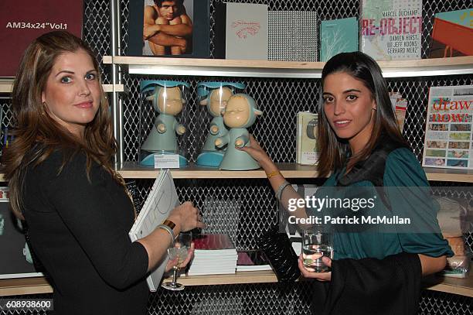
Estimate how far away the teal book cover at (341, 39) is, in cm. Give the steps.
Opposite edges: (325, 20), (325, 62)
Physical span ≈ 17.1 cm
Span in the image = 62 - 20 = 42 px
Focal length ≈ 440 px
Depth = focal length × physical span / span in the image = 440 × 17.1 / 42 = 179.1 cm
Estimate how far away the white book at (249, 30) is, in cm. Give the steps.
Opposite edges: (246, 3), (246, 59)
Physical span ≈ 22.9 cm
Span in the image = 59 - 3 = 56 px
Depth = focal length × physical span / span in the image = 440 × 22.9 / 56 = 179.9 cm
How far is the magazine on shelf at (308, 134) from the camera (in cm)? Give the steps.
Opposite edges: (307, 111), (307, 165)
Physical span ≈ 23.3 cm
Span in the image = 165 - 111 = 54 px
Depth = focal length × physical span / span in the image = 440 × 23.3 / 54 = 189.9 cm
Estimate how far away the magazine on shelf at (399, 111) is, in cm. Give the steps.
Opposite edges: (390, 92), (401, 132)
Physical span ≈ 17.9 cm
Span in the image = √((401 - 390)² + (132 - 92)²) = 41 px
Depth = focal length × physical span / span in the image = 440 × 17.9 / 41 = 192.1 cm
